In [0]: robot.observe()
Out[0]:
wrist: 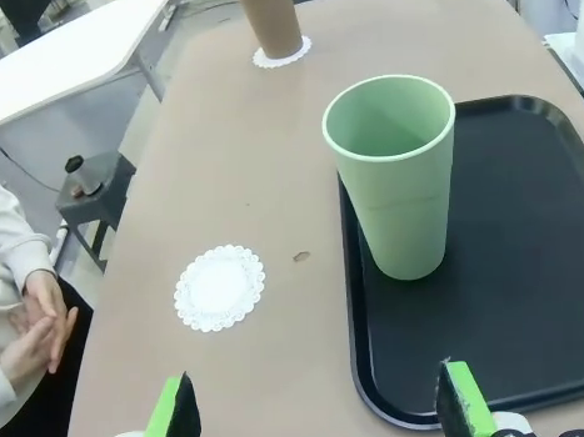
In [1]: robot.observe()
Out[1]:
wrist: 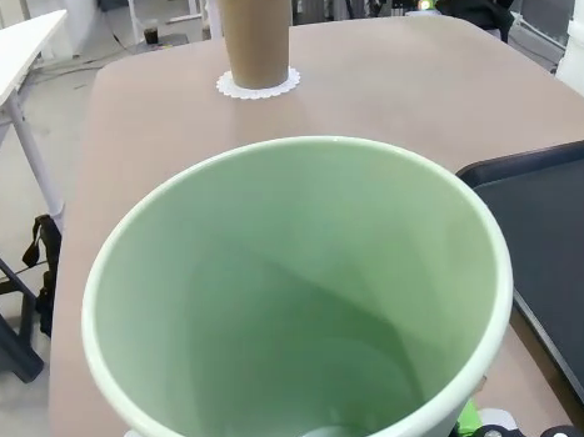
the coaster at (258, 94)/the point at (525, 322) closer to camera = the point at (525, 322)
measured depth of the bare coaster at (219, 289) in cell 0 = 43.9 centimetres
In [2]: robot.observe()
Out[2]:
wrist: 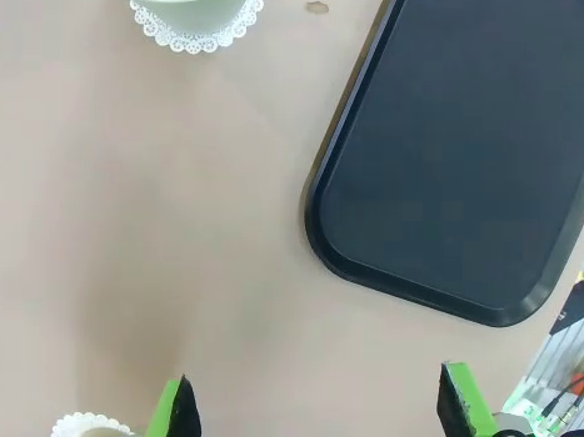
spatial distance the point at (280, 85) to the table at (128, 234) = 15.7 centimetres
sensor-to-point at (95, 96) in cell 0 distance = 297.1 centimetres
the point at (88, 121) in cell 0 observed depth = 276.3 centimetres
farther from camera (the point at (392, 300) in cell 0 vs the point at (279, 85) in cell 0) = the point at (279, 85) in cell 0
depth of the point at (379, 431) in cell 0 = 31.2 centimetres
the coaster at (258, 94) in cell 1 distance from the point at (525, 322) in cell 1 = 35.8 centimetres
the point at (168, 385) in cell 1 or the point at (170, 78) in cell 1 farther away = the point at (170, 78) in cell 1
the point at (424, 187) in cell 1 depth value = 10.7 centimetres
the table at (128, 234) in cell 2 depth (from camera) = 32.4 centimetres
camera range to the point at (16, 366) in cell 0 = 48.2 centimetres
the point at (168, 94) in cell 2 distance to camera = 30.4 centimetres
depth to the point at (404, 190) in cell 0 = 28.0 centimetres
